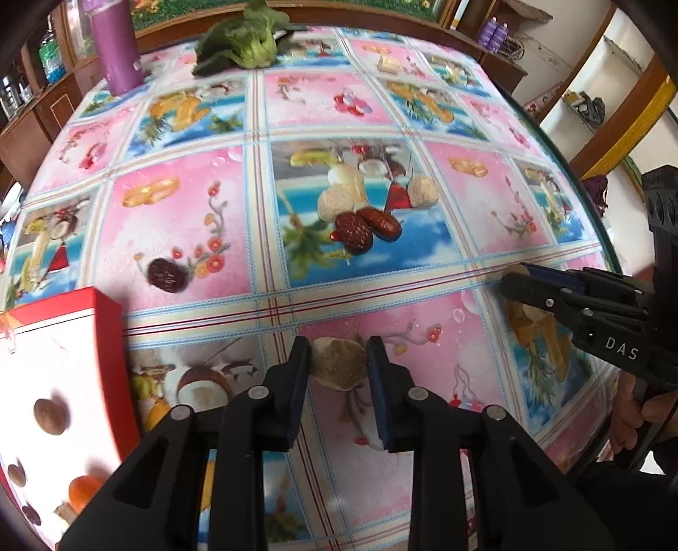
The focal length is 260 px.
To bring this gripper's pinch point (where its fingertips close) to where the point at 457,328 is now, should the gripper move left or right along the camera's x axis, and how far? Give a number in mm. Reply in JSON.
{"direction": "right", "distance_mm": 79}

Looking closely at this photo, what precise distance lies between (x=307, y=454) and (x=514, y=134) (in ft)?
1.562

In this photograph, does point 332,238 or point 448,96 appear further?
point 448,96

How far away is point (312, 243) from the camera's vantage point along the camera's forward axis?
16.2 centimetres

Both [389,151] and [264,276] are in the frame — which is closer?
[264,276]

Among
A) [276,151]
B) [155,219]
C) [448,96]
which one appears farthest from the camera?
[448,96]

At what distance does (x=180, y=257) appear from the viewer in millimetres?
144

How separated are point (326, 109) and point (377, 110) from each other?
0.186 ft

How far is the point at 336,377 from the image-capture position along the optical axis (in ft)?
0.359

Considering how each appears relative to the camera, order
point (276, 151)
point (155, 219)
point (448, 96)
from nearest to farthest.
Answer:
point (155, 219)
point (276, 151)
point (448, 96)

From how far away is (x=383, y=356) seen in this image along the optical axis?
0.332 feet

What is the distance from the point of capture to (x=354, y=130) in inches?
8.28

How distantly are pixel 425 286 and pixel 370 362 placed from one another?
8.2 centimetres

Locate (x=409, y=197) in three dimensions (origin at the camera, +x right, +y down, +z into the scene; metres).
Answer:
(0.056, -0.062, 0.187)

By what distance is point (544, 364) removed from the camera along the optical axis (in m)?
0.155

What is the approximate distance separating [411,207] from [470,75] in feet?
1.484

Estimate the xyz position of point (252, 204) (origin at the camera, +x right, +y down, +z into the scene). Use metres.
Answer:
(-0.057, -0.051, 0.166)

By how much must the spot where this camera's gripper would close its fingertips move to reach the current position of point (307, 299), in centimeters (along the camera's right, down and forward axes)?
(-1.6, -2.4, 1.8)

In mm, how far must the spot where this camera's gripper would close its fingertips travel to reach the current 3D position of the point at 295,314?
31

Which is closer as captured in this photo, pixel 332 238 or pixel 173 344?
pixel 173 344

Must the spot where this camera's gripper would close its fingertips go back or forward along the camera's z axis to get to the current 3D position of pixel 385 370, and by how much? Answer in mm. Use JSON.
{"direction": "back", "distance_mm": 38}

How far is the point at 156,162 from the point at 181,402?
0.618ft

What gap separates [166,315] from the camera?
129mm

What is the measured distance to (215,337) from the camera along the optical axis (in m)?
0.131

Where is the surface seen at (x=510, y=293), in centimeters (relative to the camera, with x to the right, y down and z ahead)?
(11.6, 1.0, 14.5)

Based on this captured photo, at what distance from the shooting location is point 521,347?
0.519 feet
